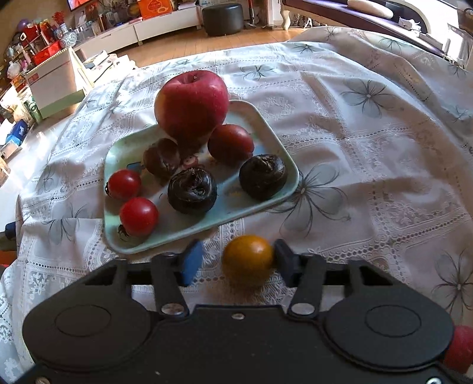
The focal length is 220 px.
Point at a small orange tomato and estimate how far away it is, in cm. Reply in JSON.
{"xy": [247, 260], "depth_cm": 12.8}
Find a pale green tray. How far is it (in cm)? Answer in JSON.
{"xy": [266, 130], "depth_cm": 22.4}
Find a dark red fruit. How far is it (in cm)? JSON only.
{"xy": [231, 144], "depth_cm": 19.3}
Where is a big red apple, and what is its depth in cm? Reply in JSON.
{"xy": [191, 103], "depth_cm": 17.9}
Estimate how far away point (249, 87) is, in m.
0.283
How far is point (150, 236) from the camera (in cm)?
17.4
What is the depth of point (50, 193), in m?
0.235
